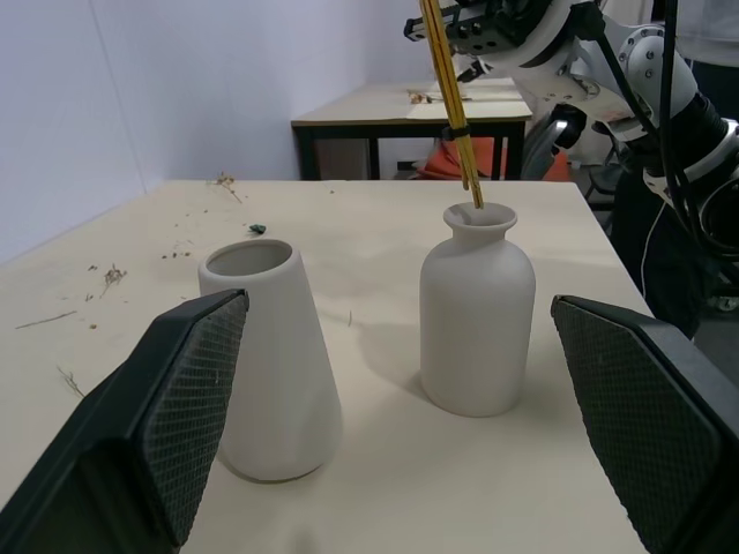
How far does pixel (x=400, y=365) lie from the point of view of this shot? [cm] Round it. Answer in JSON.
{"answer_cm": 37}

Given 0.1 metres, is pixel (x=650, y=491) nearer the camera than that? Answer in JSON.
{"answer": true}

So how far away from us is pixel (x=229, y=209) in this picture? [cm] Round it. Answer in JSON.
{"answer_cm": 76}

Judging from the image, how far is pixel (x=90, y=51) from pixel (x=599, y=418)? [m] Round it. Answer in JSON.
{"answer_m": 0.86}

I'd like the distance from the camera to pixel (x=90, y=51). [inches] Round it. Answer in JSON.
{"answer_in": 27}

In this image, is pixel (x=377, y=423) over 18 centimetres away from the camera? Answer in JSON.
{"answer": true}

